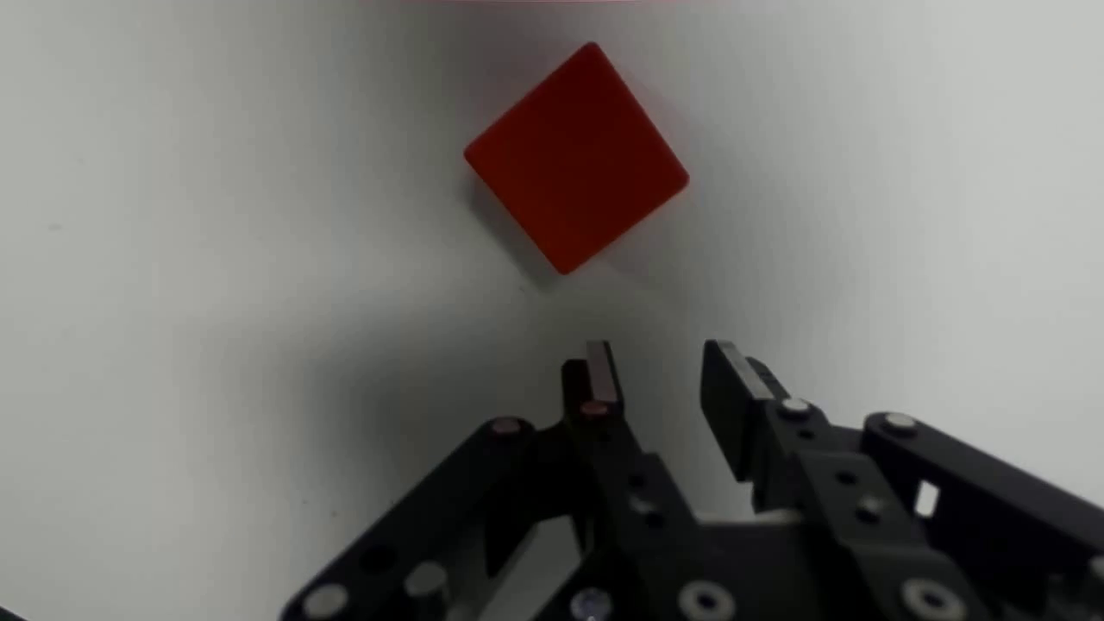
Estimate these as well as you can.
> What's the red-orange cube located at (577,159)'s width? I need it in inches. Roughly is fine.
About 2 in, judging by the image.
